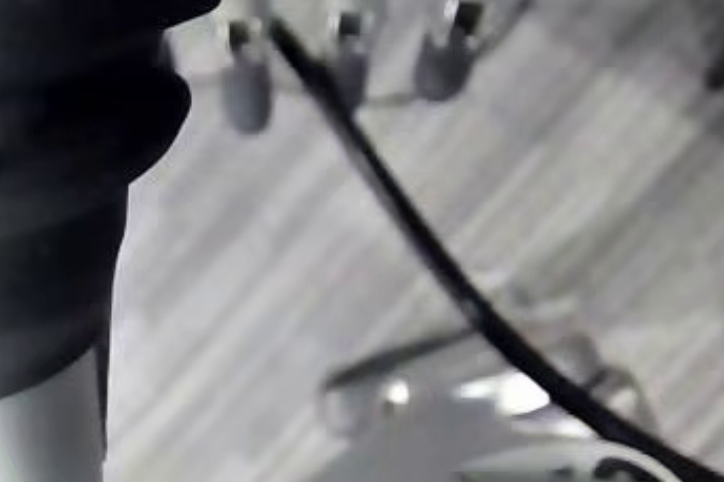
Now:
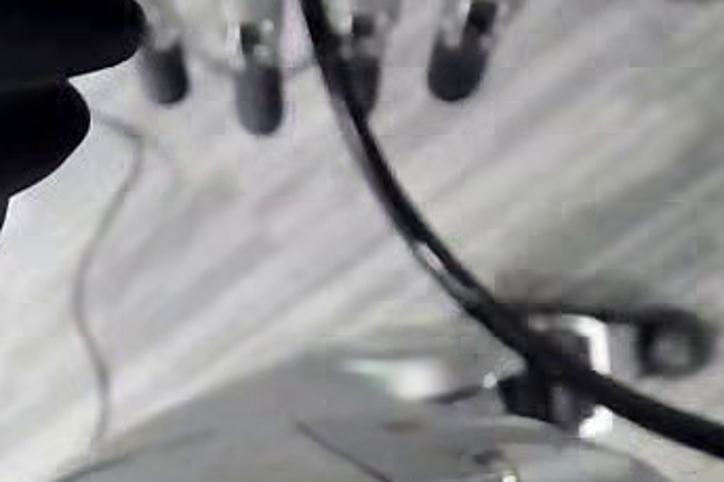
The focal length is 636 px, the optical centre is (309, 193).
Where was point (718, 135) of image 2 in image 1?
[460, 191]
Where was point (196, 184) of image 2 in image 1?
hidden
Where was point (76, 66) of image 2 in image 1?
on the gripper
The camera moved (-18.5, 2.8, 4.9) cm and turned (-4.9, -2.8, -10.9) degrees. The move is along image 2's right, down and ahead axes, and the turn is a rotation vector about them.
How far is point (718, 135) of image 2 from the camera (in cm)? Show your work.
Same point in image 1: (460, 191)
Lens distortion: small
With the camera's turn undone = (460, 191) rotated by (4.9, 2.8, 10.9) degrees = (496, 168)
Parallax in x = 496 - 718 = -222 px
Pixels from centre = 496 - 309 = 187 px
Depth = (focal length * move right - pixels from centre * move ahead) / parallax = (636 * (-18.5) - 187 * 4.9) / (-222) = (-11766 - 916.3) / (-222) = -12682.3 / (-222) = 57.1 cm
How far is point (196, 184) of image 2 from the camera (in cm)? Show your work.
Same point in image 1: hidden, so can't triangulate
Depth ≈ 65.6 cm
